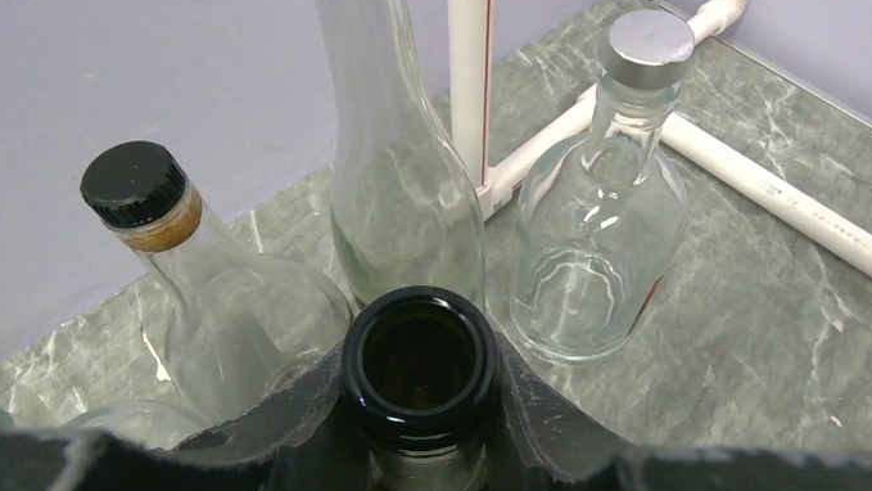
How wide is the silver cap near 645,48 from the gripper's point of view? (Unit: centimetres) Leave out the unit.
3.3

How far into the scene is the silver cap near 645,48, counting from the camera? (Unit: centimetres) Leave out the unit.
20.8

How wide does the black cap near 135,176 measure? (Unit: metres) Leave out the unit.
0.027

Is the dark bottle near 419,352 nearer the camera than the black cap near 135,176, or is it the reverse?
dark bottle

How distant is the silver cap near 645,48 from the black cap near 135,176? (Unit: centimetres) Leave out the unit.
18.3

